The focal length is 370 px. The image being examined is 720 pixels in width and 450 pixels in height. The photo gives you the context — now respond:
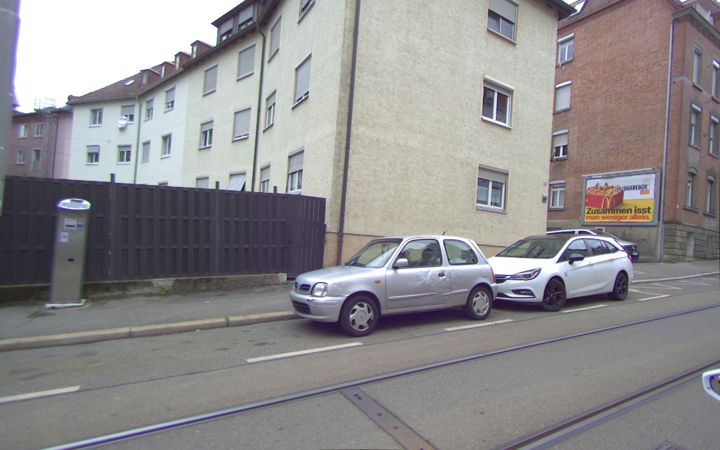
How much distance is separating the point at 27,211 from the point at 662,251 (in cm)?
2501

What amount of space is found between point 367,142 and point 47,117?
4572 centimetres

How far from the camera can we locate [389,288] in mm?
5394

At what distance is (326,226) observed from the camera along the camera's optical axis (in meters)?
9.15

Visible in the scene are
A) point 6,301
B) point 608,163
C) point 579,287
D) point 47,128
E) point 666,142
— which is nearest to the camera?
point 6,301

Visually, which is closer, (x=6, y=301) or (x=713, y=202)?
(x=6, y=301)

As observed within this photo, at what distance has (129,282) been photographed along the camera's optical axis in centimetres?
712

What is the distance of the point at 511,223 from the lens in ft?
41.7

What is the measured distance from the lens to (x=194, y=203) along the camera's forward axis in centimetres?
774

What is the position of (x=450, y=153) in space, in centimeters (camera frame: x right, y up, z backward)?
(266, 216, -1118)

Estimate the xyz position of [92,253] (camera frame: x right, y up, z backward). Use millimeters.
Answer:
(-5021, -460, -6865)

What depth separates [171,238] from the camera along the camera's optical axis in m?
7.56

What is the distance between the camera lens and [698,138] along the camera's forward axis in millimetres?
20587

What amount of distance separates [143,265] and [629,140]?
2446 cm

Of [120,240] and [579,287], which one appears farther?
[579,287]

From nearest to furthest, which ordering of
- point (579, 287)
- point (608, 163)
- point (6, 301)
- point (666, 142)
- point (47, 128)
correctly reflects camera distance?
point (6, 301) < point (579, 287) < point (666, 142) < point (608, 163) < point (47, 128)

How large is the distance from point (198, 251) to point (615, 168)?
22.4 metres

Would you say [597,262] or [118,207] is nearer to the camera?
[118,207]

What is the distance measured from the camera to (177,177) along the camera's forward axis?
20.9 m

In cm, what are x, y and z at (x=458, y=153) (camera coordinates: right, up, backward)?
(294, 220, -1138)

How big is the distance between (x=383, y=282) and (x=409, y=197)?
5405 millimetres

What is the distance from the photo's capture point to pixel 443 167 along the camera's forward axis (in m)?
11.1

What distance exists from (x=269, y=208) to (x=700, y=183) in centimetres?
2464
